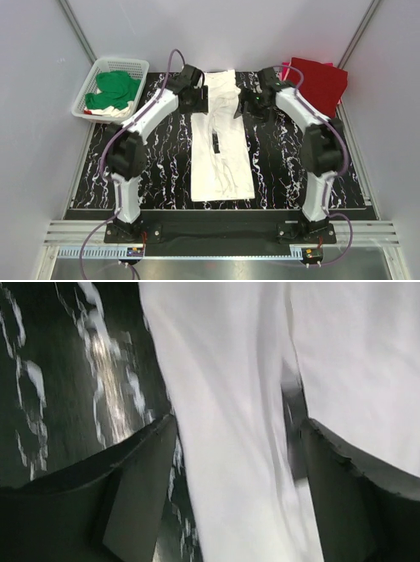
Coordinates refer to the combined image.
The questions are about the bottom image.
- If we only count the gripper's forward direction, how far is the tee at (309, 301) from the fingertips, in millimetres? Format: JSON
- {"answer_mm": 132}
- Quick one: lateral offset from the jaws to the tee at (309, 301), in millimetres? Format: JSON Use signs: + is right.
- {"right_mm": 53}
